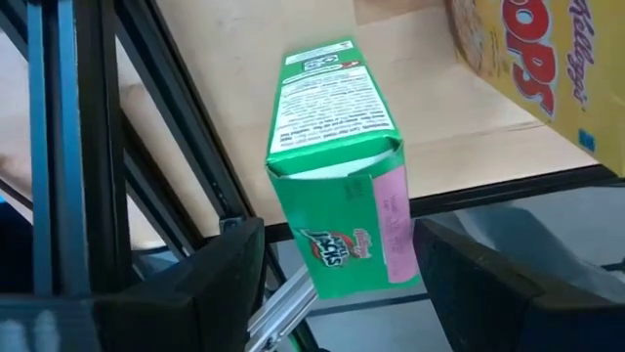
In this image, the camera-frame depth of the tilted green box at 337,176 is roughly nine centimetres.
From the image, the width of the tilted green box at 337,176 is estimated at four centimetres.
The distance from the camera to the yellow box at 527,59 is twelve centimetres.
